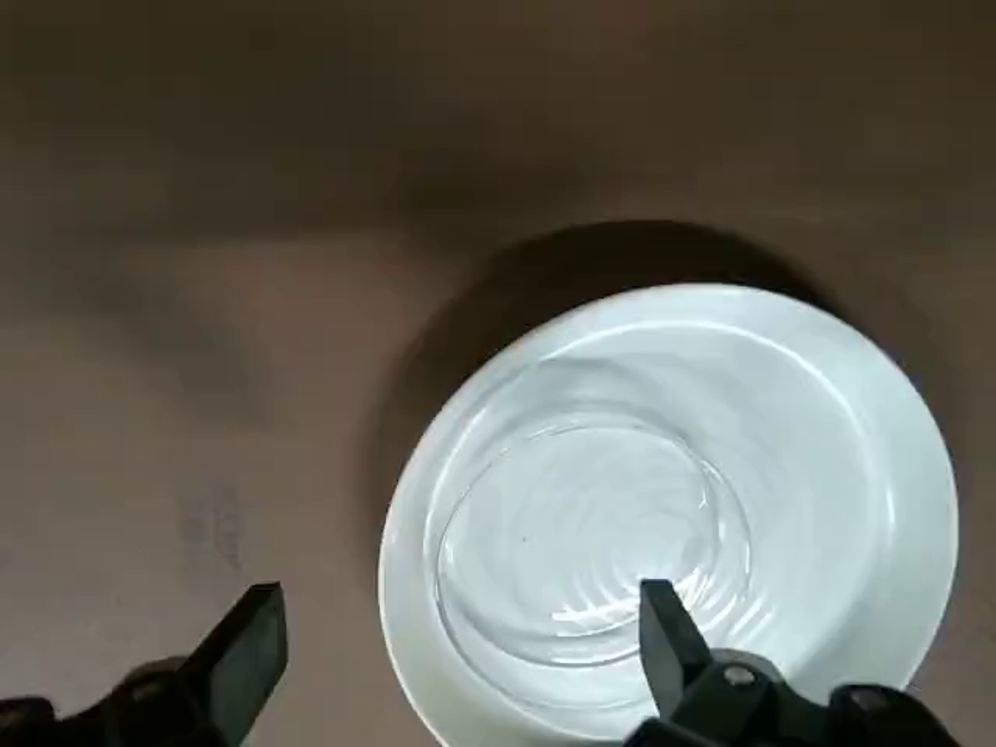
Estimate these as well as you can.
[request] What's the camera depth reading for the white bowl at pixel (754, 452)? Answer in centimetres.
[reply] roughly 20.0 cm
